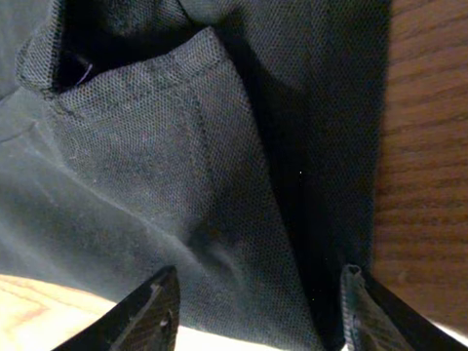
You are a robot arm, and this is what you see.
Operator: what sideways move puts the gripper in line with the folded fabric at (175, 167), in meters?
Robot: left by 0.027 meters
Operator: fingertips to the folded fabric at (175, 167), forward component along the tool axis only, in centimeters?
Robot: 2.1 centimeters
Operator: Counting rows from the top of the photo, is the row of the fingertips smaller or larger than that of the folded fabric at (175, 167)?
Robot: larger
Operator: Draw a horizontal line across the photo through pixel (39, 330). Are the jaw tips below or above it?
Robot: above
